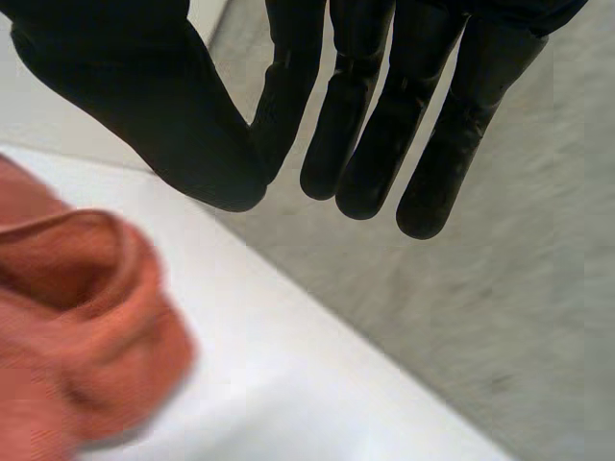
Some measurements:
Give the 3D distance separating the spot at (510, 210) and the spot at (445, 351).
21.8 centimeters

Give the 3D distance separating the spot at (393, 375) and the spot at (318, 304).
16.0 centimeters

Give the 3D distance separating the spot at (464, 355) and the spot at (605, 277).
20.1 centimeters

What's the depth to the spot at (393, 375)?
54.1 centimeters

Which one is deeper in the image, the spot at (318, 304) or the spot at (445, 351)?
The spot at (318, 304)

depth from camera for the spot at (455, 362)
53.8 centimeters

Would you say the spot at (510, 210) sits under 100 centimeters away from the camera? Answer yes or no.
Yes

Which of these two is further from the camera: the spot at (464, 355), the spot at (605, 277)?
The spot at (464, 355)

